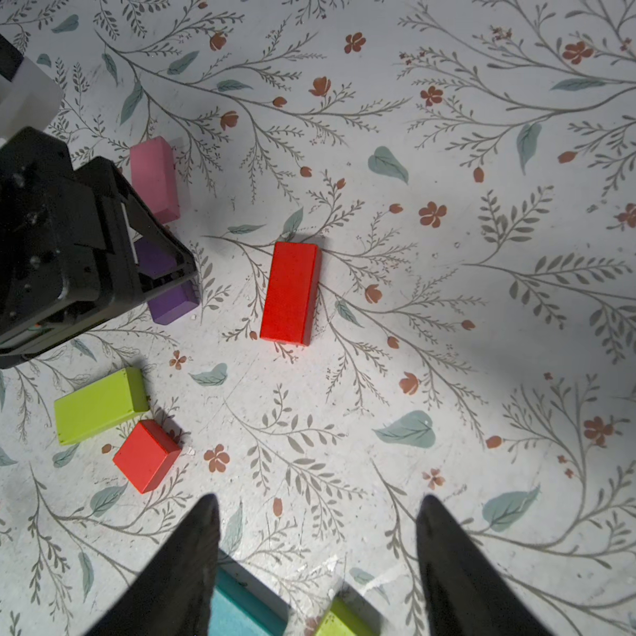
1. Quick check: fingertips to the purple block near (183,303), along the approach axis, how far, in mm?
155 millimetres along the approach axis.
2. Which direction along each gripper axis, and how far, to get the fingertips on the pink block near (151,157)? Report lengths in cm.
The gripper should go 13.0 centimetres to the left, 6.4 centimetres up and 22.6 centimetres forward.
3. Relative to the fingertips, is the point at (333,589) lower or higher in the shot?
In the shot, the point at (333,589) appears lower than the fingertips.
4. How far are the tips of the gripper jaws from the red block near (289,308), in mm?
About 138 millimetres straight-line.
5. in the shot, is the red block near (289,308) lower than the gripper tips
No.
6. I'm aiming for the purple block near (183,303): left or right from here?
Hmm, left.
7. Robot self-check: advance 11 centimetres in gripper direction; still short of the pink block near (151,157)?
Yes
